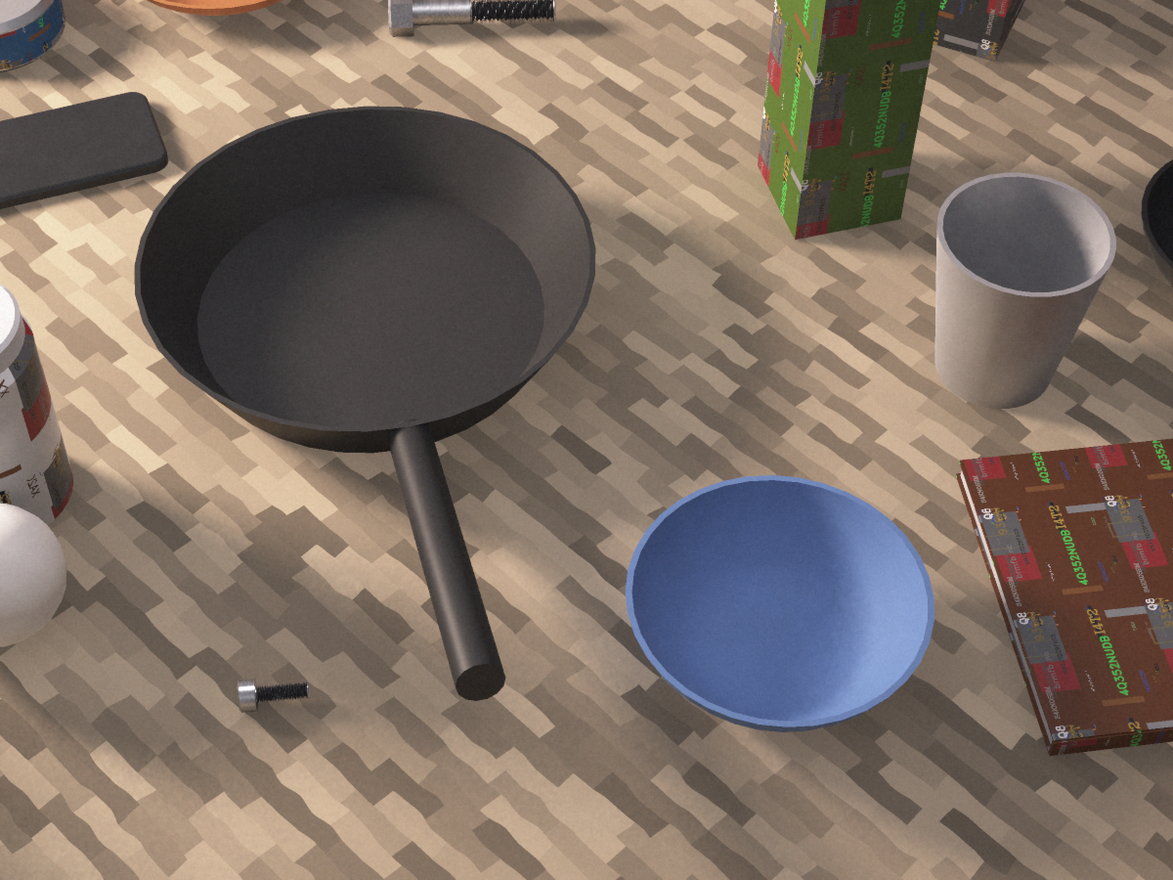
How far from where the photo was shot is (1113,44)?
124.2 centimetres

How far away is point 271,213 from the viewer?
1124 mm

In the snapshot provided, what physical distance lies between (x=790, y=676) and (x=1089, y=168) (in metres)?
0.407

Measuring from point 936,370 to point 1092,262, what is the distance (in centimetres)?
10.1

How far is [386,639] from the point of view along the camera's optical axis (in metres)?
0.948

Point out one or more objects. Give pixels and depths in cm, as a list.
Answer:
- pan [372,303]: 108.4 cm
- bolt [461,13]: 122.7 cm

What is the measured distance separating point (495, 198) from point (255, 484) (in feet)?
0.738

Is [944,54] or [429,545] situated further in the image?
[944,54]

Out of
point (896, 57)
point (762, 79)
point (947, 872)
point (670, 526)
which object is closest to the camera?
point (947, 872)

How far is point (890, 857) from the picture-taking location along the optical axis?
87.8 cm

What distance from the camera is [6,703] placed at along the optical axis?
923 mm

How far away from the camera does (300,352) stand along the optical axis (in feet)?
3.479

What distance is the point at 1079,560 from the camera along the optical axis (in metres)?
0.970

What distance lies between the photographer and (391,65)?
4.001ft

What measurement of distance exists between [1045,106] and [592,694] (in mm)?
500

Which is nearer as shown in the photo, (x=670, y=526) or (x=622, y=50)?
(x=670, y=526)

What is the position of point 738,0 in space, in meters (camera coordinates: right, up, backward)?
(0.096, 0.277, -1.265)

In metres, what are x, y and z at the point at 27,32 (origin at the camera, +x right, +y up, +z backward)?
(-0.332, 0.242, -1.195)
